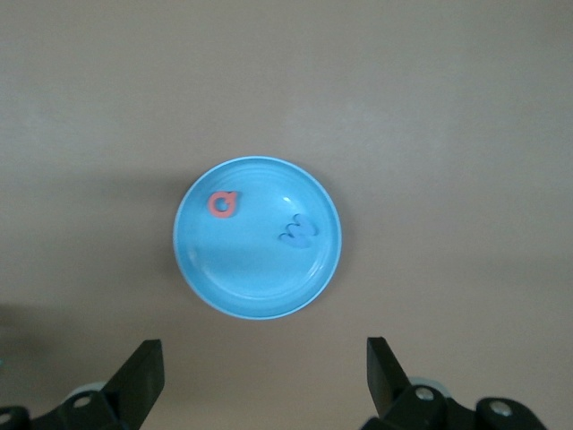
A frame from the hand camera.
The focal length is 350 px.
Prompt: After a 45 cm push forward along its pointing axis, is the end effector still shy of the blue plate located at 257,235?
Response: No

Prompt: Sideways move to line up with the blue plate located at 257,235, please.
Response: Left: 2.5 cm

